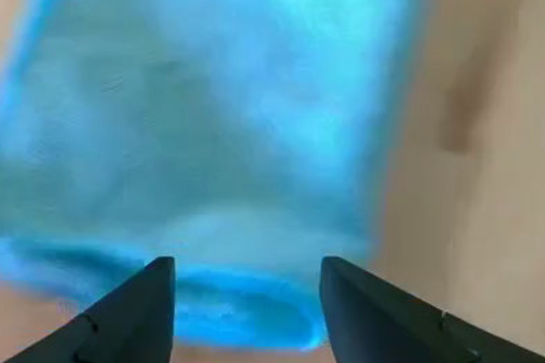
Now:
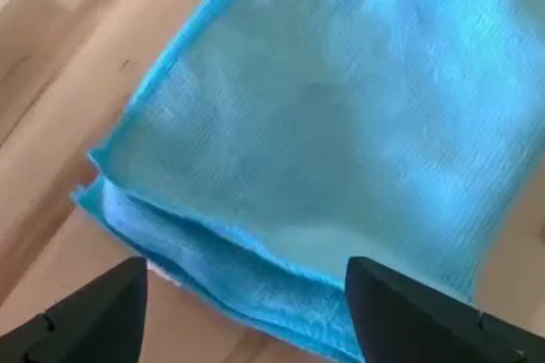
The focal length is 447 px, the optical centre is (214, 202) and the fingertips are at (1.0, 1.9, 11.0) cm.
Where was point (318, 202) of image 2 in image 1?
[191, 188]
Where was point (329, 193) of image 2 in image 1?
[201, 175]
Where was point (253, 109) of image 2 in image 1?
[104, 112]
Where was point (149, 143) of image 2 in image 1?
[11, 182]
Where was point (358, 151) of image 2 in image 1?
[221, 122]
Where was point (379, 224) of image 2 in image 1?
[261, 192]
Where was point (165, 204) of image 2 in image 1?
[45, 239]
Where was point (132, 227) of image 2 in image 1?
[27, 271]
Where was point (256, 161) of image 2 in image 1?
[122, 167]
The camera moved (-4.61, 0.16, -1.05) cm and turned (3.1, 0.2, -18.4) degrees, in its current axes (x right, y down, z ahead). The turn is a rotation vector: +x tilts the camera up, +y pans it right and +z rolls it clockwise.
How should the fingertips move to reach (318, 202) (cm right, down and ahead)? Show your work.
Match in image 1: (191, 188)
Lens distortion: small
Without the rotation = (191, 188) rotated by (-3.1, -0.2, 18.4) degrees = (191, 205)
Disparity in x = 191 − 318 = -127 px
Pixels from centre = 191 − 214 = -23 px
Depth = (focal length × move right − pixels from centre × move ahead) ÷ disparity = (447 × (-4.61) − (-23) × (-1.05)) ÷ (-127) = (-2060.67 − 24.15) ÷ (-127) = -2084.82 ÷ (-127) = 16.4 cm
Right of the camera = (x − centre x) × depth ÷ focal length = (318 − 214) × 16.4 ÷ 447 = 3.8 cm
Down from the camera = (y − centre y) × depth ÷ focal length = (202 − 202) × 16.4 ÷ 447 = 0.0 cm
From the fingertips = (right, down, depth) − fingertips = (3.8, 0.0, 16.4) − (1.0, 1.9, 11.0) = (2.8, -1.9, 5.4) cm
Between the fingers? no
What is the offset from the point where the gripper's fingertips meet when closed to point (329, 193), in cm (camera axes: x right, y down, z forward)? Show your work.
Match in image 1: (201, 175)
Lens distortion: small
Without the rotation = (201, 175) rotated by (-3.1, -0.2, 18.4) degrees = (205, 196)
Disparity in x = 205 − 329 = -124 px
Pixels from centre = 205 − 214 = -9 px
Depth = (focal length × move right − pixels from centre × move ahead) ÷ disparity = (447 × (-4.61) − (-9) × (-1.05)) ÷ (-124) = (-2060.67 − 9.45) ÷ (-124) = -2070.12 ÷ (-124) = 16.7 cm
Right of the camera = (x − centre x) × depth ÷ focal length = (329 − 214) × 16.7 ÷ 447 = 4.3 cm
Down from the camera = (y − centre y) × depth ÷ focal length = (193 − 202) × 16.7 ÷ 447 = -0.3 cm
From the fingertips = (right, down, depth) − fingertips = (4.3, -0.3, 16.7) − (1.0, 1.9, 11.0) = (3.3, -2.2, 5.7) cm
Between the fingers? no
